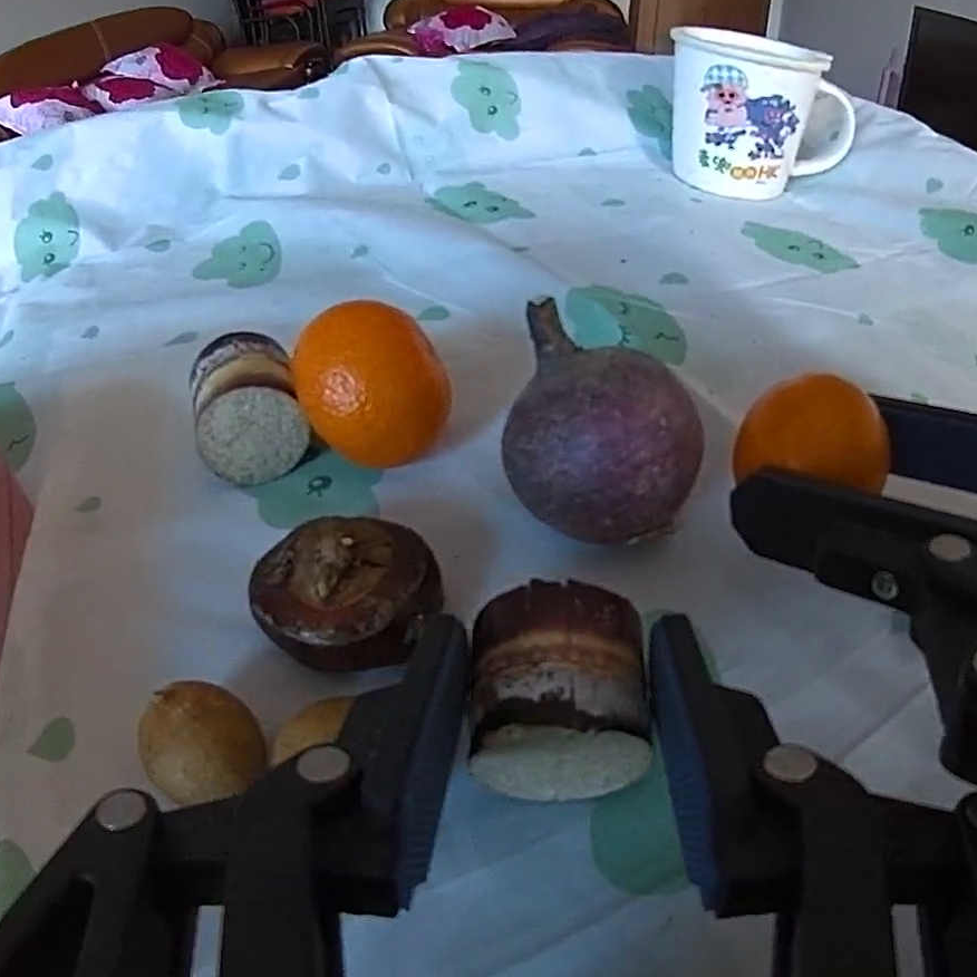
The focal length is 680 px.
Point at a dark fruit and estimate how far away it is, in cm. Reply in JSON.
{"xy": [344, 595], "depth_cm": 13.1}
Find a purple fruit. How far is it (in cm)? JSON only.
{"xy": [605, 438], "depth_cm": 14.6}
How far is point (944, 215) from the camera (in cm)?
33.6
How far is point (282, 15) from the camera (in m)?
3.079
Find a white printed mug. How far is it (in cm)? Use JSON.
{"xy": [746, 96], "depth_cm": 33.5}
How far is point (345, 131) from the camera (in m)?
0.352
